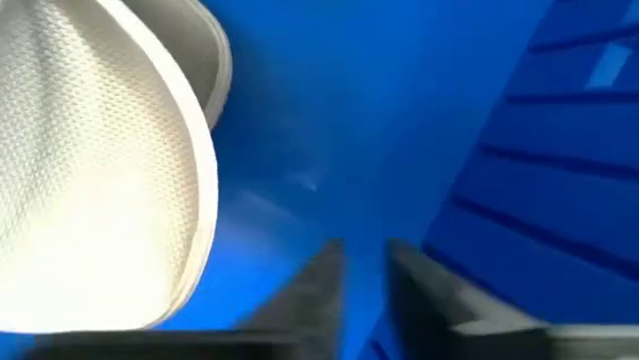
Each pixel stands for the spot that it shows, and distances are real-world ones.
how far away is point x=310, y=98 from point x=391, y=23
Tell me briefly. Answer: The straight-line distance between point x=391, y=23 and point x=310, y=98 is 51 mm.
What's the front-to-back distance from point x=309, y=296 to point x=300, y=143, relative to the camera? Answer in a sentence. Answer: The difference in camera distance, point x=300, y=143 minus point x=309, y=296, is 100 mm.
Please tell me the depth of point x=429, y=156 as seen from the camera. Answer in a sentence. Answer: From the viewpoint of this photo, point x=429, y=156 is 183 mm away.
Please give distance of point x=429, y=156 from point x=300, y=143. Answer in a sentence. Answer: In the real scene, point x=429, y=156 and point x=300, y=143 are separated by 65 mm, point to point.
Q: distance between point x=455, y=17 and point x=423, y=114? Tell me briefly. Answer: Point x=455, y=17 and point x=423, y=114 sit about 48 mm from each other.
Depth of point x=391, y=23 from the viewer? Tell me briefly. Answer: Point x=391, y=23 is at a depth of 169 mm.
